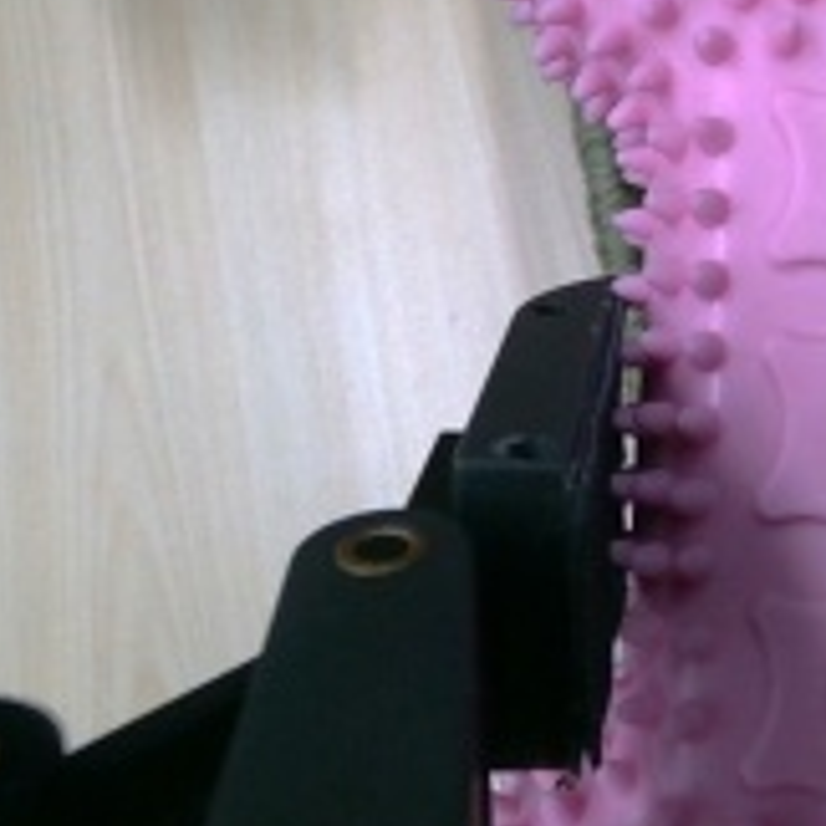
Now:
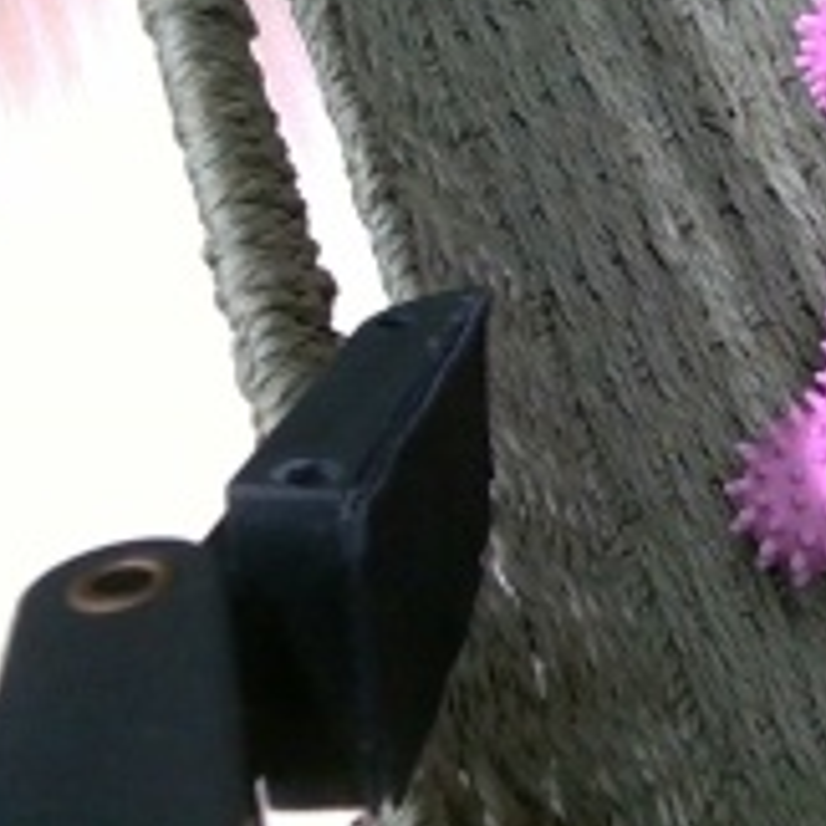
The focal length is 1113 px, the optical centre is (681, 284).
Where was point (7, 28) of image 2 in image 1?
out of view
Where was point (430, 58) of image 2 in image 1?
hidden
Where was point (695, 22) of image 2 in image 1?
out of view
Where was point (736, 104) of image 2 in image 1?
out of view
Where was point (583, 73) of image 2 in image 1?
hidden
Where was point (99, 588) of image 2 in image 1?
on the gripper
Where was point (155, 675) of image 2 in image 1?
on the gripper
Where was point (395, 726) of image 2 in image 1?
on the gripper
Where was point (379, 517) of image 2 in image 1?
on the gripper
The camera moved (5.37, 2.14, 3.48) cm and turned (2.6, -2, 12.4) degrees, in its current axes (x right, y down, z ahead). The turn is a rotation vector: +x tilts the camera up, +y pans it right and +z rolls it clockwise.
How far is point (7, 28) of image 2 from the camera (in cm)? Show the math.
Same point in image 1: out of view, so can't triangulate
Depth ≈ 31.2 cm
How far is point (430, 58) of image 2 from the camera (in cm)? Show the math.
Same point in image 1: hidden, so can't triangulate
Depth ≈ 26.2 cm
